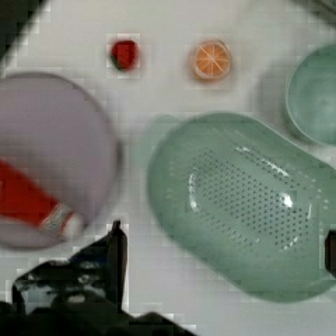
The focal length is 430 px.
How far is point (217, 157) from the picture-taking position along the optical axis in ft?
1.784

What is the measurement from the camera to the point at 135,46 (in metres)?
0.580

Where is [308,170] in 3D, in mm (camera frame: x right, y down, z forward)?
(173, 2, 545)

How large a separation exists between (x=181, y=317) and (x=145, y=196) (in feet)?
0.561

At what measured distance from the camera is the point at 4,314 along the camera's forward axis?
9.3 centimetres

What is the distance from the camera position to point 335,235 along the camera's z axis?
0.567ft

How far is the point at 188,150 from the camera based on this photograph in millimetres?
545

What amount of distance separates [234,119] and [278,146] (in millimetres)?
62

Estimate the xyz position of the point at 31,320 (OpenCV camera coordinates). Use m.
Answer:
(-0.032, 0.035, 0.099)

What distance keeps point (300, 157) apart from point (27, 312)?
48.6 centimetres

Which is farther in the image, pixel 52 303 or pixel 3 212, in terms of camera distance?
pixel 3 212

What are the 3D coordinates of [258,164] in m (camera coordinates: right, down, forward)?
(0.112, -0.004, 0.544)

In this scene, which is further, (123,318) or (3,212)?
(3,212)

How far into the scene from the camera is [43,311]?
10.5cm

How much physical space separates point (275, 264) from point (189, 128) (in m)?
0.198

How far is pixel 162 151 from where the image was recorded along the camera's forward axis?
0.544 m

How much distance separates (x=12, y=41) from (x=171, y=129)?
3.172 feet

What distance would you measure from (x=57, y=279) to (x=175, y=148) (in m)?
0.438

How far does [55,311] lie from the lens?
102mm

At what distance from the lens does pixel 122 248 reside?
0.145 meters
